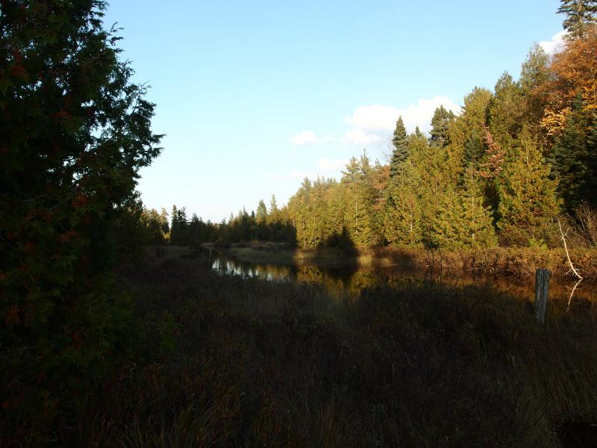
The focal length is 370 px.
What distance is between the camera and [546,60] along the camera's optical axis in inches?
1558

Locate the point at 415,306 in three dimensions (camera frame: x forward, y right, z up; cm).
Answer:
(885, 279, -197)

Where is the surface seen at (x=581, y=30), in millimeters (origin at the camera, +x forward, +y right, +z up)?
(33625, 25713, 17515)

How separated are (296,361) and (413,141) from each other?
53185mm

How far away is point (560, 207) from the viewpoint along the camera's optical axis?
2731 centimetres

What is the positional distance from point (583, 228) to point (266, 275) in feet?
65.2

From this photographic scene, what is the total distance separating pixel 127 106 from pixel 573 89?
3830cm

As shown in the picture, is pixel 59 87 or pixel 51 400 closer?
pixel 51 400

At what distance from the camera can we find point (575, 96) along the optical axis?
99.5ft

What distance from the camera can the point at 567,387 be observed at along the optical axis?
4.93 meters

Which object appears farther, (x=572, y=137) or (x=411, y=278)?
(x=572, y=137)

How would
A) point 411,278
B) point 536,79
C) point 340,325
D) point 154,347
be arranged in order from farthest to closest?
point 536,79, point 411,278, point 340,325, point 154,347

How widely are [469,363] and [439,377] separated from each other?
1462 mm

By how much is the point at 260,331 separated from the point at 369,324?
7.79ft

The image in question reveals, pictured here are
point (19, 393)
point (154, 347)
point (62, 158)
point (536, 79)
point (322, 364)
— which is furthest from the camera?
point (536, 79)

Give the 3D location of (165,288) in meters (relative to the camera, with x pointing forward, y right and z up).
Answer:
(11.20, -4.03, -1.95)

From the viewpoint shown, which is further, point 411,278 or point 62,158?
point 411,278

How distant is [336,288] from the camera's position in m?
16.6

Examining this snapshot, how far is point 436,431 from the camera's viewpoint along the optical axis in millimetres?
3275

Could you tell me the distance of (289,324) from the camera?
7.26 metres

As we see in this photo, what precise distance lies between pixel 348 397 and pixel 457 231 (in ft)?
91.8

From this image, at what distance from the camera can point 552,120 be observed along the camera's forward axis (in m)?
32.6

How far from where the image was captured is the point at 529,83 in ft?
139
